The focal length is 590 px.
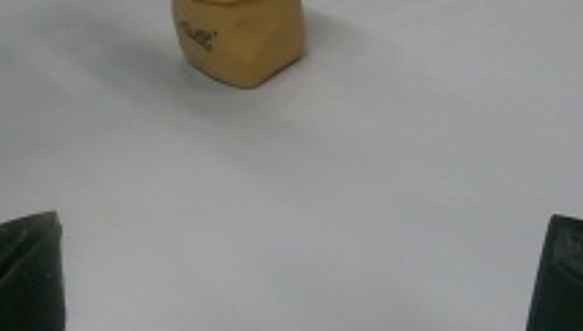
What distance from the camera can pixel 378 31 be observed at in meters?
0.400

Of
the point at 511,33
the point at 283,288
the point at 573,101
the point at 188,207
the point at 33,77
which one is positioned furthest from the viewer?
the point at 33,77

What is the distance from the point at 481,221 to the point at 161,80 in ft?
0.726

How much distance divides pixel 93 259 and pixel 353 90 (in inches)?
6.97

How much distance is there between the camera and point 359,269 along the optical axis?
0.260 metres

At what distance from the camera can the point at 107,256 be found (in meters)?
0.280

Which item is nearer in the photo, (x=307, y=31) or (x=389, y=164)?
(x=389, y=164)

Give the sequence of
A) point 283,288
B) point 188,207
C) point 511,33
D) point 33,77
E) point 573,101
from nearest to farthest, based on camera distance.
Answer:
point 283,288 < point 188,207 < point 573,101 < point 511,33 < point 33,77

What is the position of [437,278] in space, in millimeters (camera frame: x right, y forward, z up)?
(62, 253, -48)

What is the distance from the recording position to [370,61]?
14.77 inches

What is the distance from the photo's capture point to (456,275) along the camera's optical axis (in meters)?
0.253

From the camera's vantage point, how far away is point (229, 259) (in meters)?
0.272

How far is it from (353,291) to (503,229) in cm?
7.4

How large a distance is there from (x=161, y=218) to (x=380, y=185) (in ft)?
0.365

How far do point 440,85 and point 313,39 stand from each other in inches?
3.77

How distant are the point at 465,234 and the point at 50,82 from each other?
0.293 meters

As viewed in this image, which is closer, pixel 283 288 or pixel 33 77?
pixel 283 288

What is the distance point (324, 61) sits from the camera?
38.1cm

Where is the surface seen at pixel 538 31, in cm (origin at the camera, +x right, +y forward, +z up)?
(14.8, 37.8, 8.0)

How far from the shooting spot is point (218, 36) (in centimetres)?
34.6

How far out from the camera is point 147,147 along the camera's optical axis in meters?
0.338

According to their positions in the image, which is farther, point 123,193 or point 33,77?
point 33,77

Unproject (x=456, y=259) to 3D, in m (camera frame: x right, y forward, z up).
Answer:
(0.071, 0.259, -0.041)
